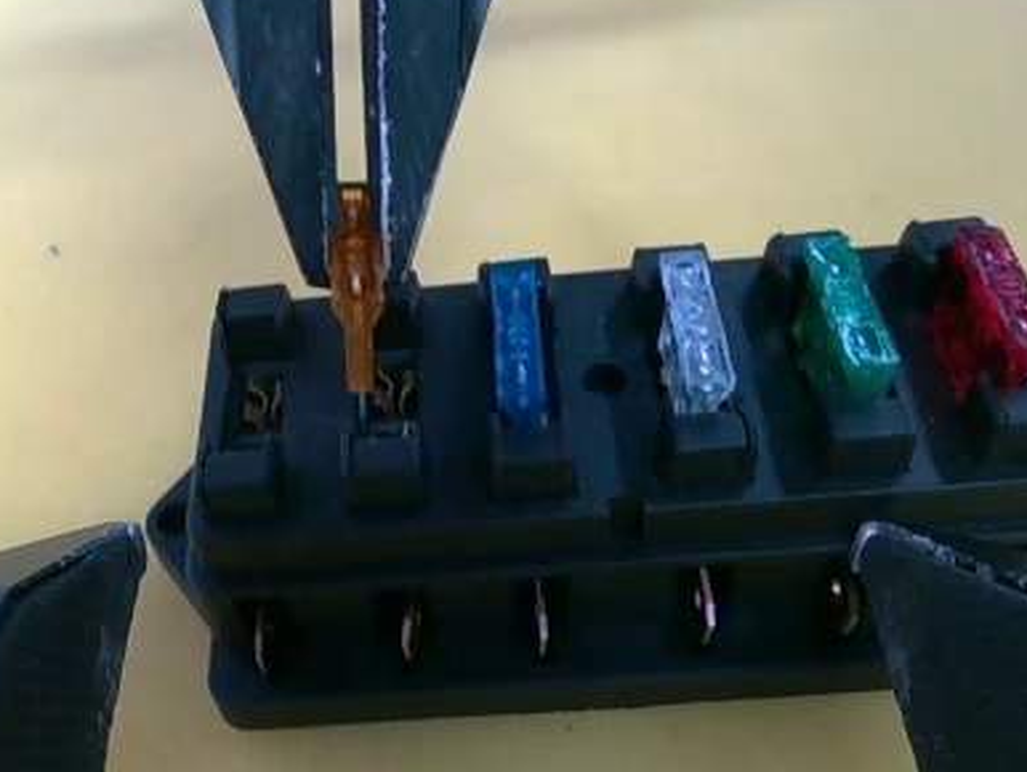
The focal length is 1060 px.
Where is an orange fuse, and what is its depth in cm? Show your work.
Location: (357, 280)
Edge pixels: (357, 185), (357, 392)
Span in the image = 392 − 185 = 207 px
Physical span ≈ 2.2 cm
Depth = focal length × physical span ÷ span in the image = 1060 × 2.2 ÷ 207 = 11.3 cm
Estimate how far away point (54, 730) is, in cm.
8.4
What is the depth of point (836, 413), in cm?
10.6
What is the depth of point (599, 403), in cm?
11.3
